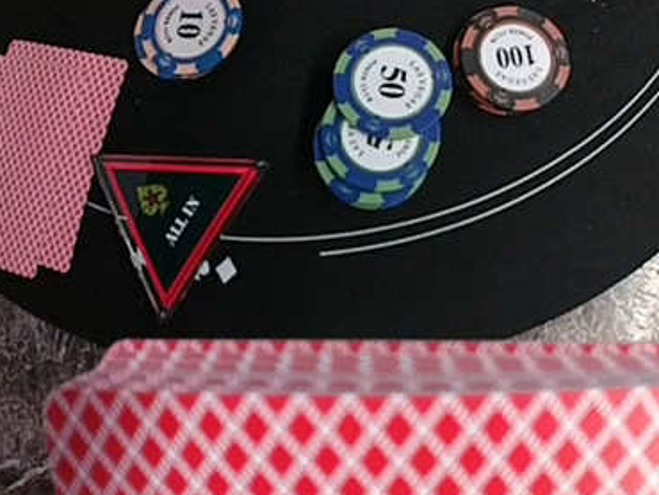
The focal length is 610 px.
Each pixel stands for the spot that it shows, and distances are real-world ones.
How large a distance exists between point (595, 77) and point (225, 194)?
14.5 centimetres

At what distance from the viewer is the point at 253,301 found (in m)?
0.222

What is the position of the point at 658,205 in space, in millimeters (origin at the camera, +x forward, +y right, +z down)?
(207, 123, -17)

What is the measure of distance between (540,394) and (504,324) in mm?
176

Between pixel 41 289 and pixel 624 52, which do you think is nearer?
pixel 624 52

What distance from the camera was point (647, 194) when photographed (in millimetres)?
207

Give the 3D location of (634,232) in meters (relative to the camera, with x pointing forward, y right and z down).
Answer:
(0.208, 0.113, -0.006)

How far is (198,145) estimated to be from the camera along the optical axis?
22.4cm

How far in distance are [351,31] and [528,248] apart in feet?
0.339

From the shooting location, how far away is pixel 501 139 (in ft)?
0.701

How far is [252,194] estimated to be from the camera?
0.222 metres

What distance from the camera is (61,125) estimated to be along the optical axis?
9.09 inches

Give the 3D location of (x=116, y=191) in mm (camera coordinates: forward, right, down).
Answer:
(224, -82, -22)

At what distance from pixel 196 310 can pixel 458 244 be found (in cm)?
9.9

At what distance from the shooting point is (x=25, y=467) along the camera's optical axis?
0.234 meters

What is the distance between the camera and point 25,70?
23.4 centimetres

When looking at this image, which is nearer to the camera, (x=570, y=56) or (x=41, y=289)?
(x=570, y=56)

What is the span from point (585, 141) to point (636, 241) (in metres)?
0.042

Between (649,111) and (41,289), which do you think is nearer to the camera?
(649,111)

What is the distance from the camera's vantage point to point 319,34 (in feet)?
0.725

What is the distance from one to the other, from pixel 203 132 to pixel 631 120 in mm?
161
